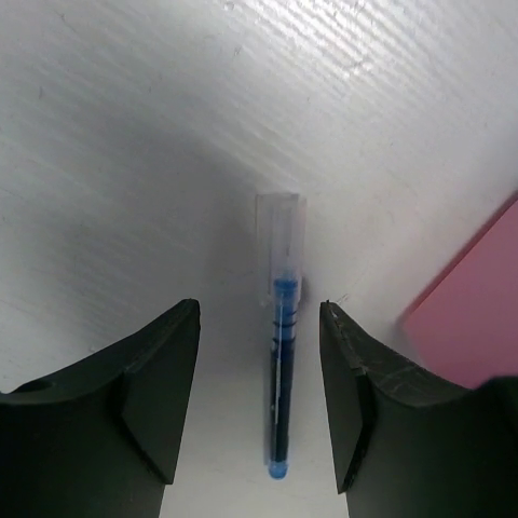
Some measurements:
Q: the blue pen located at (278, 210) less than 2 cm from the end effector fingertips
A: No
